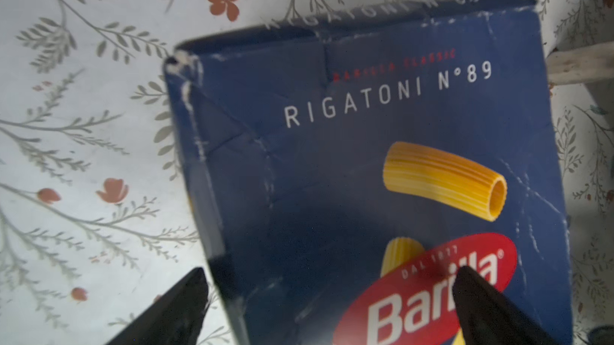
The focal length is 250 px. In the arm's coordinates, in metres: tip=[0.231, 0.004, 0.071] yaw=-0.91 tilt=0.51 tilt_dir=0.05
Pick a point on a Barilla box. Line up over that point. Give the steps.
Barilla box: pixel (366, 136)
Spot straight below the gripper: (330, 279)
Error right in the image ≈ 0.009 m
Error up in the image ≈ 0.051 m
Image right, in the arm's axes = (cos(yaw), sin(yaw)) = (cos(-0.91), sin(-0.91)) = (0.614, -0.790)
Image up, in the arm's axes = (-sin(yaw), cos(yaw)) = (0.790, 0.614)
Move = error right × image right + error up × image up = 0.009 × (0.614, -0.790) + 0.051 × (0.790, 0.614) = (0.046, 0.024) m
Goal = tip + move = (0.231, 0.004) + (0.046, 0.024) = (0.277, 0.028) m
Length of the move = √(0.046² + 0.024²) = 0.052 m
Lined up before the move (within 0.02 m)? 0.052 ≥ 0.02, so no
